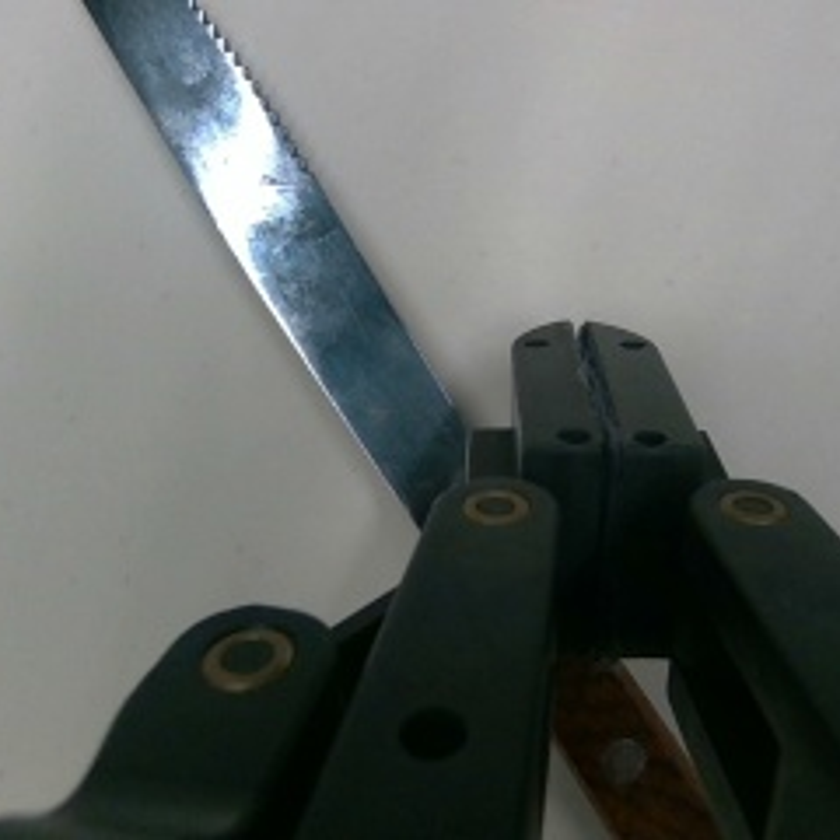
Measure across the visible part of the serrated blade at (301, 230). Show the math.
Actual size: about 1.6 cm
Edge pixels: (241, 268), (334, 210)
Size in the image = sqrt((334 - 241)^2 + (268 - 210)^2) = 110 px
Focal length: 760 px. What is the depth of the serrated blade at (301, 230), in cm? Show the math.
Depth = focal length * actual size / size in the image = 760 * 1.6 / 110 = 11.1 cm
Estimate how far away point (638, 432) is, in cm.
8.2
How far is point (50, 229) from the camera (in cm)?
10.7
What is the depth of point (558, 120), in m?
0.11
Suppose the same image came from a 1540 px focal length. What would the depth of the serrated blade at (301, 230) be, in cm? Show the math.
Depth = focal length * actual size / size in the image = 1540 * 1.6 / 110 = 22.4 cm
